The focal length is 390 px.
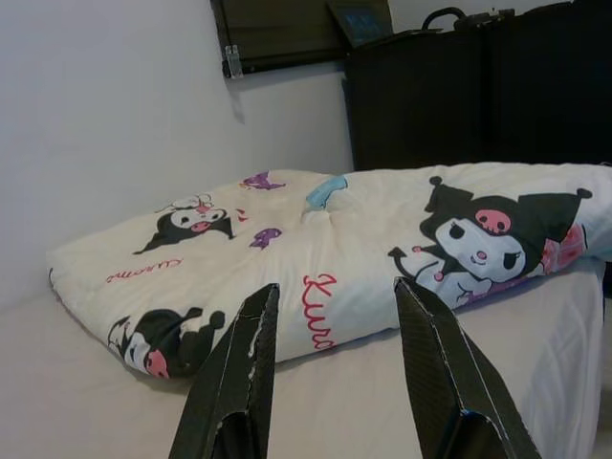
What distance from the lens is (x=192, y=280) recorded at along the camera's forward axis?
58.5cm

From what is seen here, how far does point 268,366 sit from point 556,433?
1.303ft

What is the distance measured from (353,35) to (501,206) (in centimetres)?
107.0

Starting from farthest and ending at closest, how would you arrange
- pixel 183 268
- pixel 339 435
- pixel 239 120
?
1. pixel 239 120
2. pixel 183 268
3. pixel 339 435

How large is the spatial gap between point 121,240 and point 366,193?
0.526 m

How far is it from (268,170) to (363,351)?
84.2 centimetres

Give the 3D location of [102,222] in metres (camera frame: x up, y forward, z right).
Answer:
(0.014, 0.868, -0.458)

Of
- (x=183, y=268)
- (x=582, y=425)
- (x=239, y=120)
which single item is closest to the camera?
(x=582, y=425)

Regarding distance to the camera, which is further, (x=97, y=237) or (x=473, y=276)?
(x=97, y=237)

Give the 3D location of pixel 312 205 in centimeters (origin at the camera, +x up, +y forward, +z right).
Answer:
(4.1, 67.4, 0.6)

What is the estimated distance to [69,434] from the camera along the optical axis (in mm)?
413

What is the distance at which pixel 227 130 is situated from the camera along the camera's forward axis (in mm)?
1073

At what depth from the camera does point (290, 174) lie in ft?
3.434

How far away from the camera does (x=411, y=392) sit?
97 mm

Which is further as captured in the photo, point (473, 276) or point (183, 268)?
point (183, 268)

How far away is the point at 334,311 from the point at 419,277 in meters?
0.103

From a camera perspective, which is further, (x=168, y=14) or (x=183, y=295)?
(x=168, y=14)

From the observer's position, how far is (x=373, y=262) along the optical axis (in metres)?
0.452

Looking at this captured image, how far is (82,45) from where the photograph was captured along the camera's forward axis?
0.813 metres

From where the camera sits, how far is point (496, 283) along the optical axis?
45.7 cm

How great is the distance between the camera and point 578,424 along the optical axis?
0.425 meters

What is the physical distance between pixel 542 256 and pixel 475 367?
0.459 m

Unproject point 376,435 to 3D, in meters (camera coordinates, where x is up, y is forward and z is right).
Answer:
(-0.178, 0.334, 0.058)
